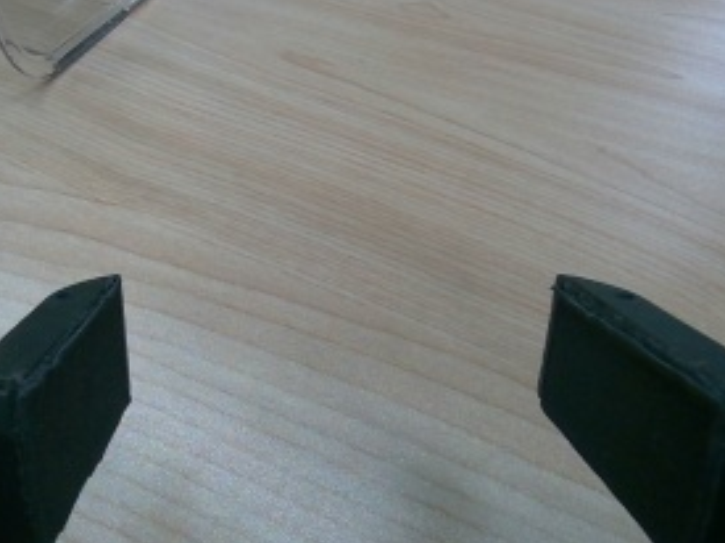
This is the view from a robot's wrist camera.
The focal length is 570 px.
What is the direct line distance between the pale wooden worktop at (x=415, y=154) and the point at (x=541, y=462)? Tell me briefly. Just about 10.0 cm.
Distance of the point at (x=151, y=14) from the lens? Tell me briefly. Its depth is about 21.7 cm.
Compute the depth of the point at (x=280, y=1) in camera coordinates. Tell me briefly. The camera is 23.2 cm from the point at (x=280, y=1).
